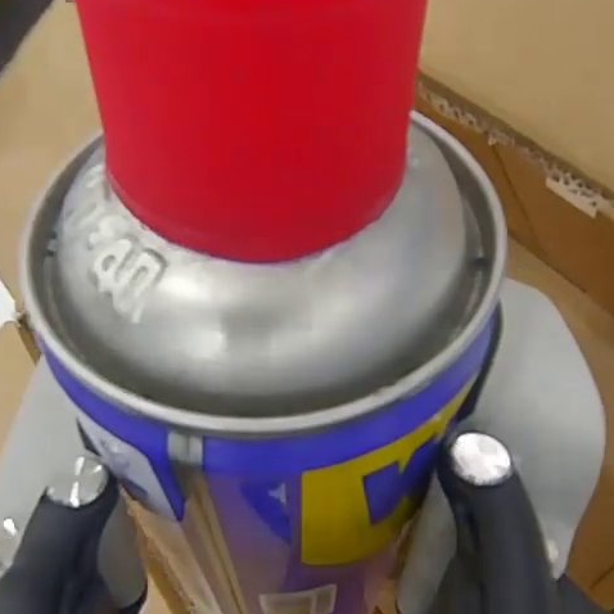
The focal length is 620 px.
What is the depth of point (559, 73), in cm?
20.2
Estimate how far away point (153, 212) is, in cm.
6.8
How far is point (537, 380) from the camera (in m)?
0.097
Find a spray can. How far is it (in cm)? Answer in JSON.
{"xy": [263, 279], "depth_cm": 6.9}
